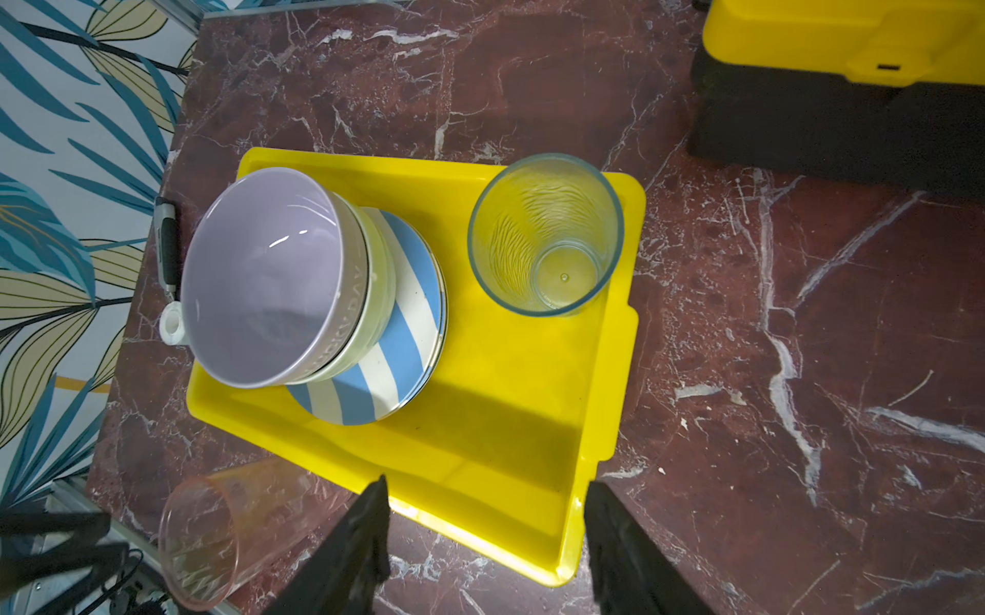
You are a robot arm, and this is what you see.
Input: Tool tip moves 50 cm along its heading. Still short of the lilac bowl near (268, 278) afterwards?
A. No
B. Yes
Output: A
Input: What's the approach distance from the fingertips to the pale green bowl near (375, 298)?
A. 53.7 cm
B. 31.0 cm
C. 17.9 cm
Output: C
Input: If I wanted my jaws lined up with the pale green bowl near (375, 298), how far would I slide sideways?
A. right 8.0 cm
B. left 8.0 cm
Output: B
Input: Exercise: find the lateral displacement from the fingertips to the lilac bowl near (268, 278).
A. left 19.0 cm
B. right 19.0 cm
Output: A
